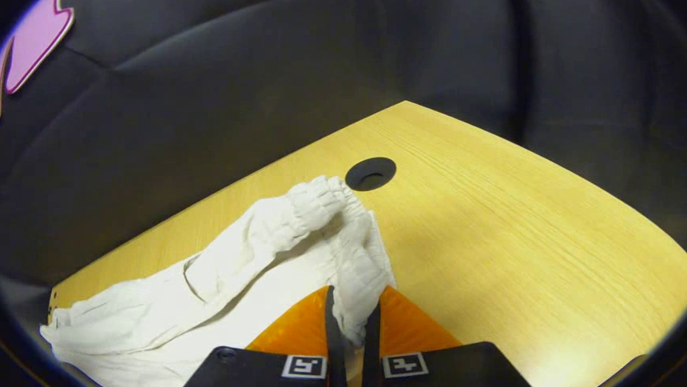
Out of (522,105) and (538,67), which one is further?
(522,105)

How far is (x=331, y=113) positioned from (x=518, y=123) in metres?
0.360

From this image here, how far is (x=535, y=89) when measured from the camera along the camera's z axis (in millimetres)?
329

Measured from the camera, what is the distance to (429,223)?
23.7cm

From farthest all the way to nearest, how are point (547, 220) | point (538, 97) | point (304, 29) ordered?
point (538, 97), point (304, 29), point (547, 220)

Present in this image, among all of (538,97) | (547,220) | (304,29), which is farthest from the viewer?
(538,97)

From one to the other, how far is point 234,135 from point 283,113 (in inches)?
2.97

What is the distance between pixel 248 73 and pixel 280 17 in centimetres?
8.8

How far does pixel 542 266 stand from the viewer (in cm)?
15.7

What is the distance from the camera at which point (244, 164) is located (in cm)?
35.8

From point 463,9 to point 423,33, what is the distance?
0.294ft

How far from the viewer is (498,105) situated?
16.36 inches

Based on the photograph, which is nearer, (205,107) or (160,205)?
(205,107)

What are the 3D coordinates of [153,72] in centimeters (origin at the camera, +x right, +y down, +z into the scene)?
(-21.3, -14.7, 19.4)

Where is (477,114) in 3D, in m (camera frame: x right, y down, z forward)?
(0.279, -0.180, 0.454)

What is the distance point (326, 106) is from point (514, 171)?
0.276m

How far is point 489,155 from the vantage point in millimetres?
291

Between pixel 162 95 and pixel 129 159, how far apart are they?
0.370 ft

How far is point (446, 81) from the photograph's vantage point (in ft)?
1.288

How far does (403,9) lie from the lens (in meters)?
0.270

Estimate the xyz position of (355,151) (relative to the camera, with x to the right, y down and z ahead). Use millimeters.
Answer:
(17, -71, 375)

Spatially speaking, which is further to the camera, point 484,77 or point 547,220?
point 484,77

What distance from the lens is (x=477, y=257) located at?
0.190 metres
